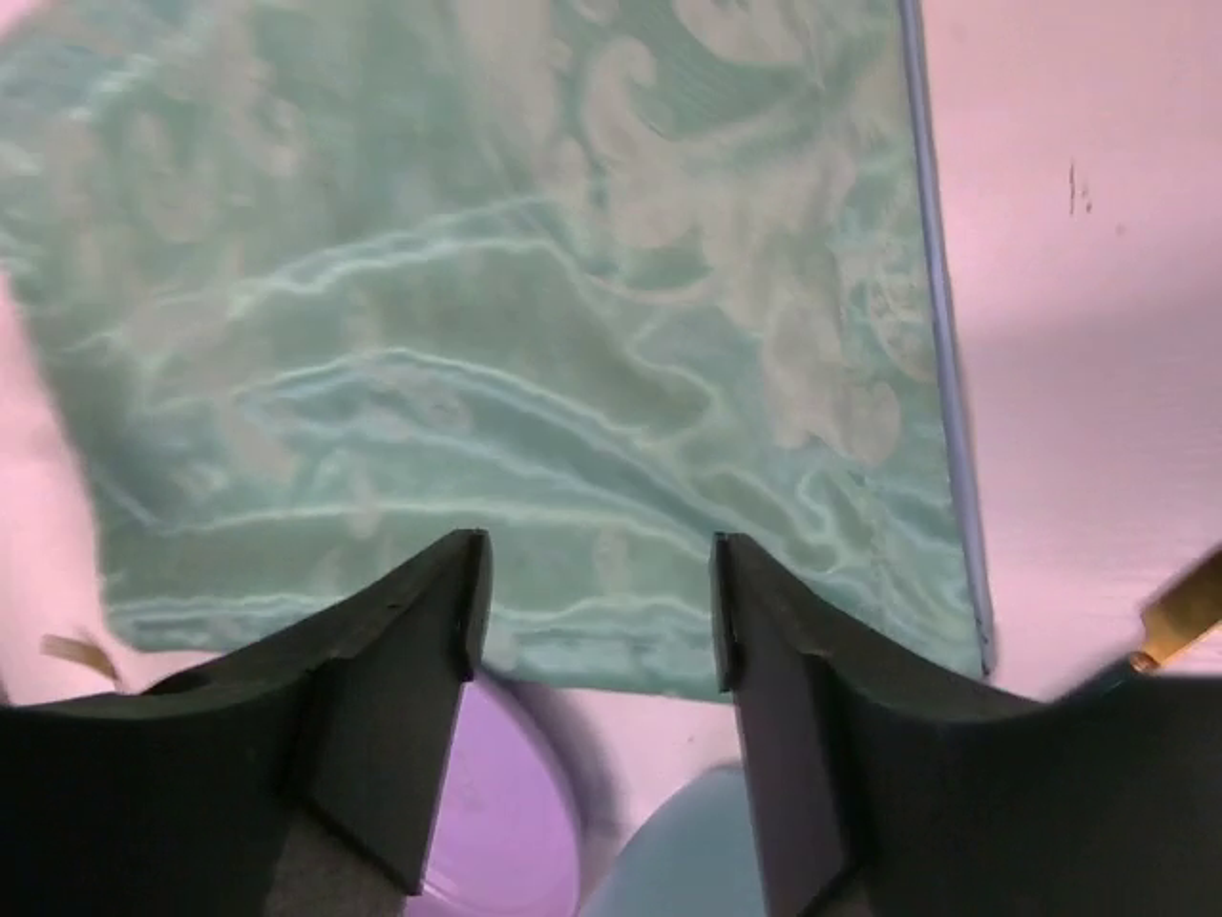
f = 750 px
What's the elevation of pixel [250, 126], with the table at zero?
0.0 inches
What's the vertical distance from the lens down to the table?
10.4 inches
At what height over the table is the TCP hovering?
5.7 inches
